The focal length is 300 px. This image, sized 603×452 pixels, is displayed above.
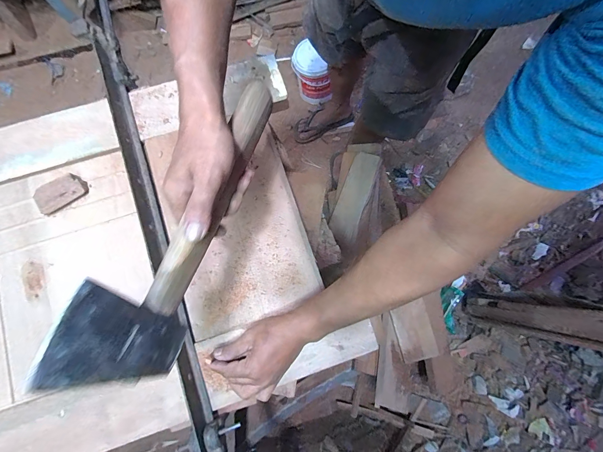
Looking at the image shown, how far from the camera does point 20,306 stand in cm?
47.5

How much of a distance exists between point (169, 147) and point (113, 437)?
1.487 feet

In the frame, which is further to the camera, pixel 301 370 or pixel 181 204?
pixel 301 370

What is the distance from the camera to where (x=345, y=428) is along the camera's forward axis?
4.016ft

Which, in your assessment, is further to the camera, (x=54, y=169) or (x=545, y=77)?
(x=54, y=169)

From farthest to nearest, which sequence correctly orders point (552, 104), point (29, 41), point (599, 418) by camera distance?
point (29, 41), point (599, 418), point (552, 104)

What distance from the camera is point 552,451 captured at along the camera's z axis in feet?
3.725

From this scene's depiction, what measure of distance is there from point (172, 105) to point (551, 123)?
54.9 centimetres

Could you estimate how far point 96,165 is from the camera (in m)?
0.517

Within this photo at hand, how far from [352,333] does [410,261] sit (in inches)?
7.75

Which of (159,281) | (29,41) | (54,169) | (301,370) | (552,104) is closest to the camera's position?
(552,104)

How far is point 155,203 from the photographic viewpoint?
0.497 meters

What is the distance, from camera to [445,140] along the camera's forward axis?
4.203 ft

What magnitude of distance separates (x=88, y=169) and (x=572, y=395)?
1.702m

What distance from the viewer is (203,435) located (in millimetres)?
408

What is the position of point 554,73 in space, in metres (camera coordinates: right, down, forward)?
(0.155, -0.094, 0.182)

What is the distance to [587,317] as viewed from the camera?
0.594m

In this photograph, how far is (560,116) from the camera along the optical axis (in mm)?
187

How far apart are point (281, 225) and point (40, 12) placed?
1.742 m

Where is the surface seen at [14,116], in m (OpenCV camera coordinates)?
(-1.384, -0.528, 1.429)

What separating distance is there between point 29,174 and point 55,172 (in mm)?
49

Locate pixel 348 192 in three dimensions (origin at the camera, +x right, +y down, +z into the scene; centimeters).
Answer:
(13.4, -9.4, 84.4)
